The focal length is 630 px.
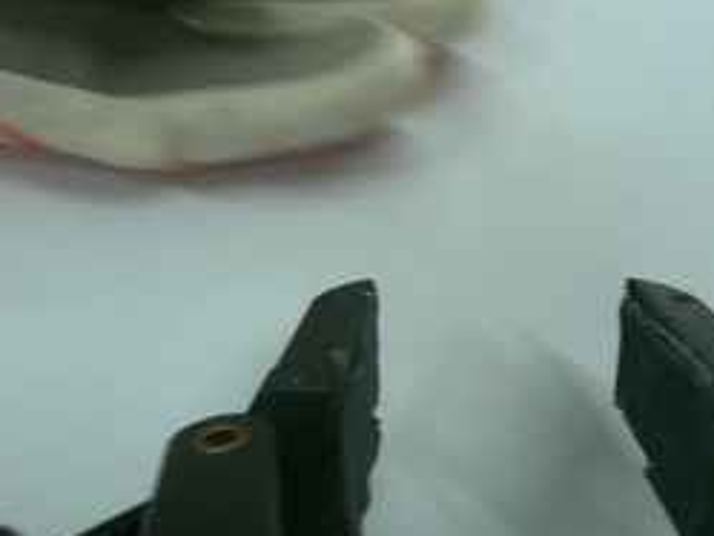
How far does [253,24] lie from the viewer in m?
0.148

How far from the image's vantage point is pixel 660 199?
5.67 inches

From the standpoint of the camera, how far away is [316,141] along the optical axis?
0.484 ft

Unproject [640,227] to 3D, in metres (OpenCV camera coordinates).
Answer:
(0.067, -0.010, 0.141)

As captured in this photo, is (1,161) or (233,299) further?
(1,161)

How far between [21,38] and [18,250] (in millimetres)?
46

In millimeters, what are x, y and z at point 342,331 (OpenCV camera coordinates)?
(-2, 9, 84)

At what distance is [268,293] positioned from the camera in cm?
14.1

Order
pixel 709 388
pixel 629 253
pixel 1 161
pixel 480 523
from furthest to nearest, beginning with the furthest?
pixel 1 161, pixel 629 253, pixel 480 523, pixel 709 388

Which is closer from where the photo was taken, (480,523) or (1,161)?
(480,523)

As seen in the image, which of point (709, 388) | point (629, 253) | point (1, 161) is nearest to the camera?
point (709, 388)

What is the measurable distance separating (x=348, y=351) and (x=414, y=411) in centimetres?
5.0

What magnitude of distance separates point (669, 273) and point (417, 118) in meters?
0.074

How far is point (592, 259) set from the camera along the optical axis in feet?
0.452

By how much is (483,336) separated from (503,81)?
0.252ft

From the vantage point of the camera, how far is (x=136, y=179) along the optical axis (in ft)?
0.529

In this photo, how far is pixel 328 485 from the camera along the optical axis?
0.072 meters

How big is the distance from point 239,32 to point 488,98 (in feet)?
0.211

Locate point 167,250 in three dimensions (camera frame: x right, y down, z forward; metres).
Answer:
(-0.042, -0.004, 0.150)

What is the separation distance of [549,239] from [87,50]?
11.1 centimetres

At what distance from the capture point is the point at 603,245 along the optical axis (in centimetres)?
13.9

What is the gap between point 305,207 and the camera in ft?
0.500

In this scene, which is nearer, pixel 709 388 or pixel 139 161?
pixel 709 388
